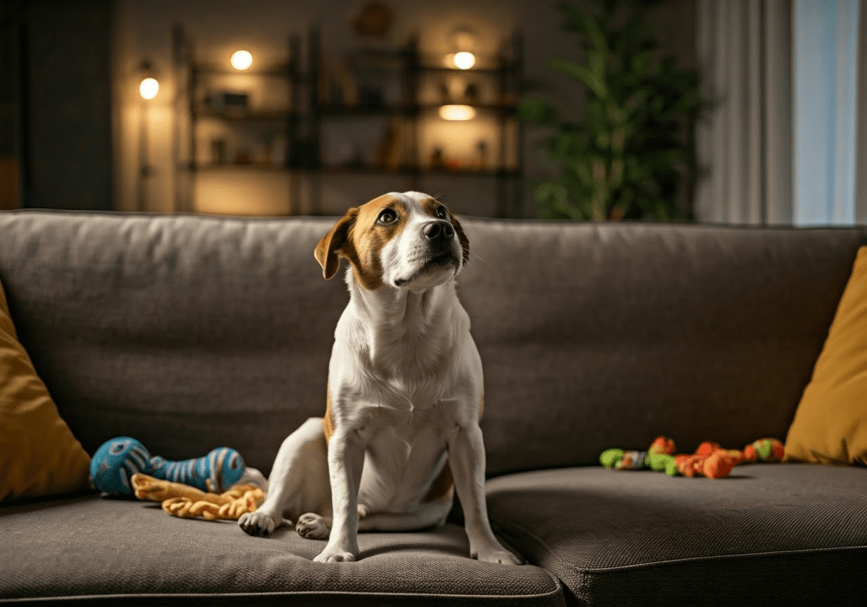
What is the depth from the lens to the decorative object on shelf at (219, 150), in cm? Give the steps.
Edges: (218, 139), (219, 163)
Physical span parallel to the image plane ~ 17.5 cm
Span in the image = sqrt((219 - 218)**2 + (163 - 139)**2) = 24 px
Focal length ~ 760 px
Depth = focal length * physical span / span in the image = 760 * 17.5 / 24 = 554.2 cm
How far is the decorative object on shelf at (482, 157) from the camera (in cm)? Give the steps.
Edges: (482, 140), (482, 170)
Physical span parallel to the image plane ~ 22.2 cm
Span in the image = 170 - 140 = 30 px
Depth = focal length * physical span / span in the image = 760 * 22.2 / 30 = 562.4 cm
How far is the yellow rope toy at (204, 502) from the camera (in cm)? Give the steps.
Edges: (133, 488), (264, 499)
Physical span parallel to the image plane ~ 25.3 cm
Span in the image = sqrt((264 - 133)**2 + (499 - 488)**2) = 131 px
Depth = focal length * physical span / span in the image = 760 * 25.3 / 131 = 146.8 cm
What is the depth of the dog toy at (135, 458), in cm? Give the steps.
Edges: (89, 465), (245, 465)
Physical span parallel to the image plane ~ 31.7 cm
Span in the image = 245 - 89 = 156 px
Depth = focal length * physical span / span in the image = 760 * 31.7 / 156 = 154.4 cm
